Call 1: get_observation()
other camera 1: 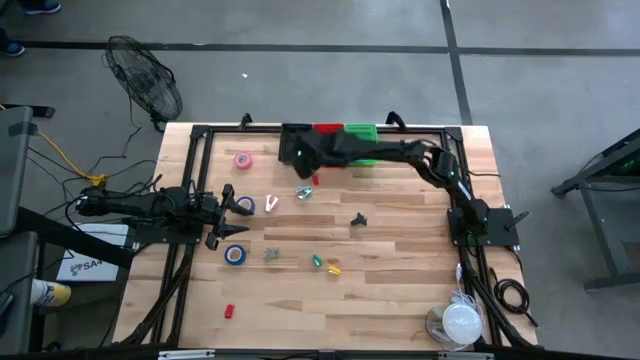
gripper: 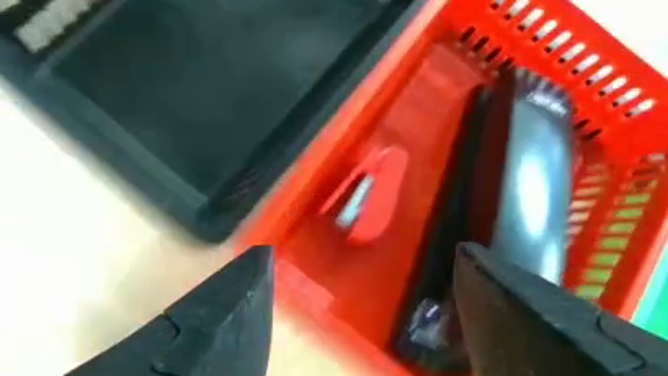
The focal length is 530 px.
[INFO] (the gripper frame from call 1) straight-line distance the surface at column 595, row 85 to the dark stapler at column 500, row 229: 86 millimetres.
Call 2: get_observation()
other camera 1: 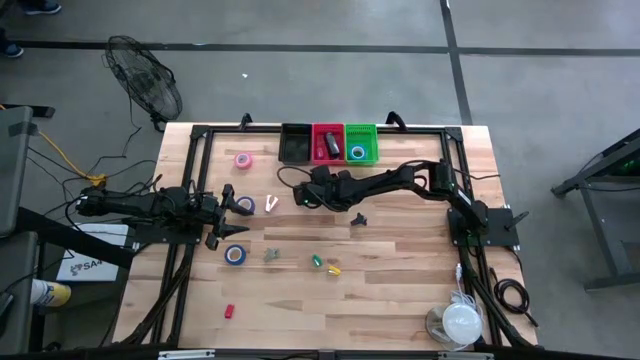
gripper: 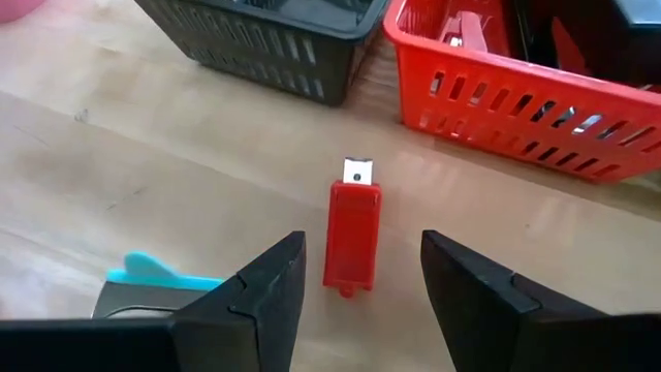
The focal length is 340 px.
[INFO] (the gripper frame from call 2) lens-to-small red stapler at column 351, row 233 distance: 109 millimetres.
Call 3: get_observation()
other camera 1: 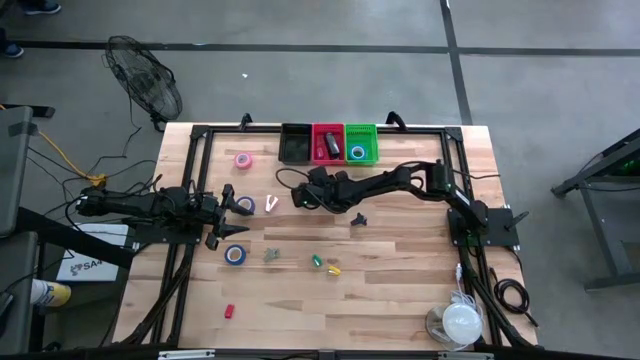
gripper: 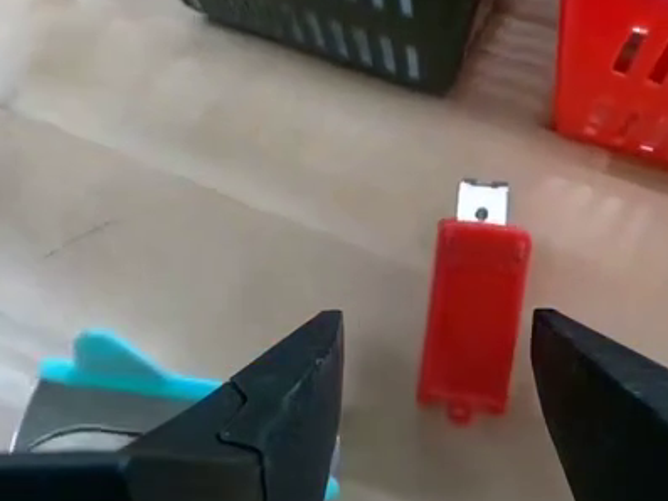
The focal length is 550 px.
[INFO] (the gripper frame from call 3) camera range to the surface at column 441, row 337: 99 millimetres.
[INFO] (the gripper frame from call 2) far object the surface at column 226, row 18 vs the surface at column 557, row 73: The surface at column 226, row 18.
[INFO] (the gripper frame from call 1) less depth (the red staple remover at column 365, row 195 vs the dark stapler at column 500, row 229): The dark stapler.
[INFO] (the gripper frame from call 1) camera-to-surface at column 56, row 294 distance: 186 millimetres.
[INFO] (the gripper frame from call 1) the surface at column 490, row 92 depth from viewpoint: 229 millimetres.
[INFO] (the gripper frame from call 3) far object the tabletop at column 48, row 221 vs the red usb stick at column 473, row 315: The tabletop.
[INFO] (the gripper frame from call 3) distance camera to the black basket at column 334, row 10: 130 millimetres.
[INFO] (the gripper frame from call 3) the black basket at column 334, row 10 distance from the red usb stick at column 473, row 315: 81 millimetres.
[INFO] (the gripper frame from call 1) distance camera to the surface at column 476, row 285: 95 millimetres.
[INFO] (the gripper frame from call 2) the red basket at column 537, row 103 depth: 106 millimetres.
